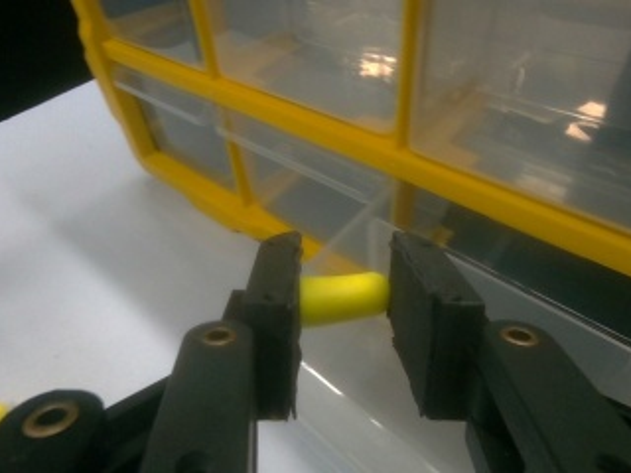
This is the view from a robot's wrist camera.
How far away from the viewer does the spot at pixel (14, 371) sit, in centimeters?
Looks like 25.5 centimeters.
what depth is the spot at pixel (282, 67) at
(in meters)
0.205 meters or so.
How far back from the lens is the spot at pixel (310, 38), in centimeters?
That's 18.5 centimeters.
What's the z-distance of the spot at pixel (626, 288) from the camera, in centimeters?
Depth: 15.2 centimeters.
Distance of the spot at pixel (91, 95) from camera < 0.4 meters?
no
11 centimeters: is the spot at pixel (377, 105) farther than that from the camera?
yes
